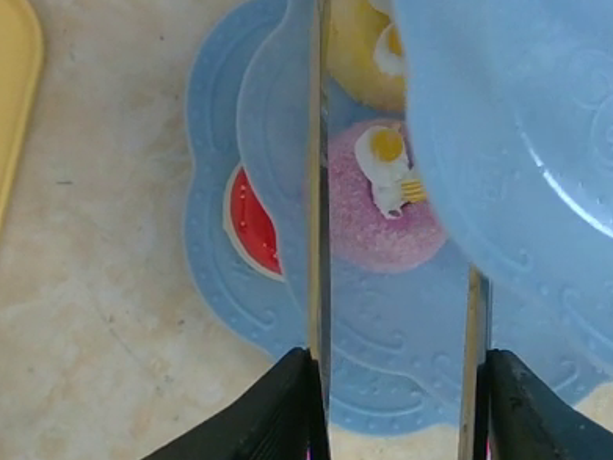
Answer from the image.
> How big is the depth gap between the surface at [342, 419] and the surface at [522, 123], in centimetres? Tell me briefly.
Roughly 18.0 cm farther from the camera.
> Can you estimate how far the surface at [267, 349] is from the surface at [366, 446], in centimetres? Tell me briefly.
~7.7 cm
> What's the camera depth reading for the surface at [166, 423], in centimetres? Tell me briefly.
33.8 cm.
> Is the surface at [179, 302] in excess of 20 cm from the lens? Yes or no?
yes
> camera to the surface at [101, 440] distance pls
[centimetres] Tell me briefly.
It's about 33.4 cm away.
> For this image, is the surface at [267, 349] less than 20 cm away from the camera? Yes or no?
no
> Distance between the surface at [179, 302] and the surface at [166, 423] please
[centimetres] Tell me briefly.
Somewhere around 5.9 cm.
